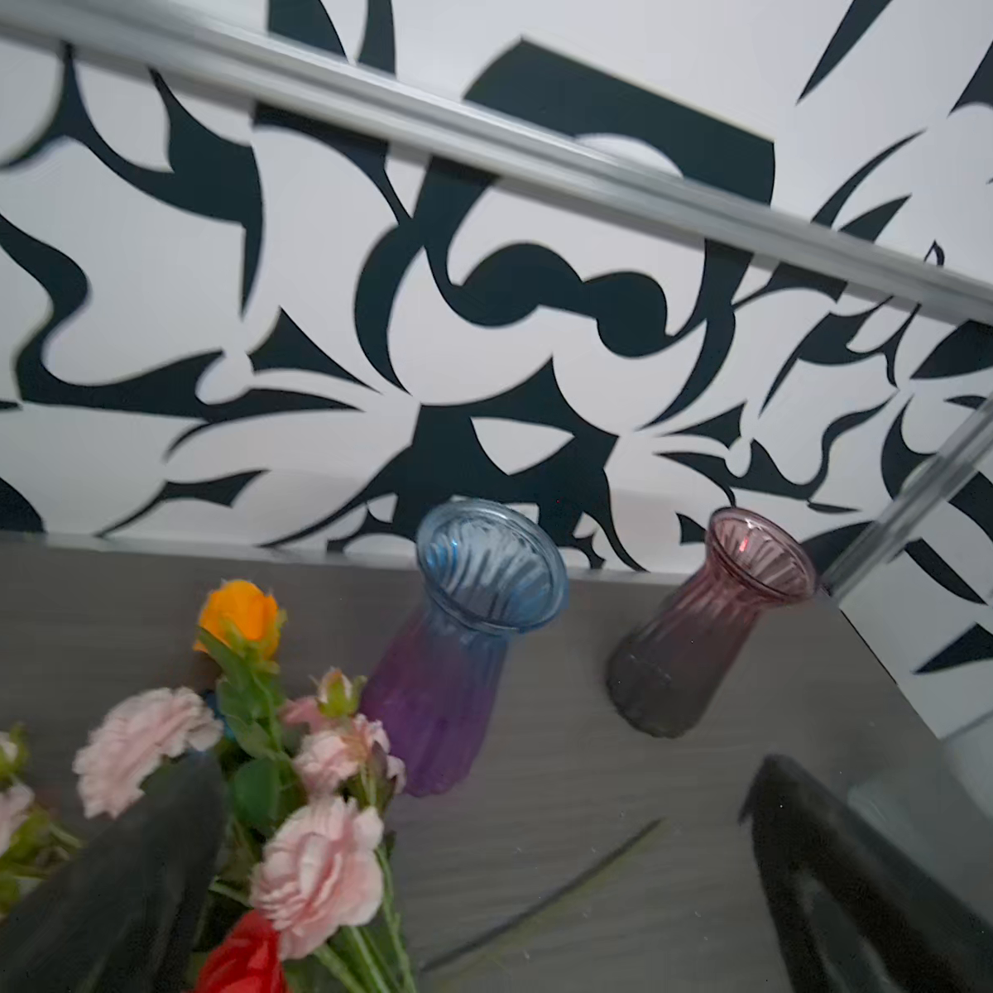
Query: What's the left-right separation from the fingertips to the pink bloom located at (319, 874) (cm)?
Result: left by 8.6
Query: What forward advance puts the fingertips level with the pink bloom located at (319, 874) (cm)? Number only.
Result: 11.9
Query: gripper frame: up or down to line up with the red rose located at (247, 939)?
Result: down
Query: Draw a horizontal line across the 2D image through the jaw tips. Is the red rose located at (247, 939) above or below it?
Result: below
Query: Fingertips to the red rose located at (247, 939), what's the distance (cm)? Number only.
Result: 27.7
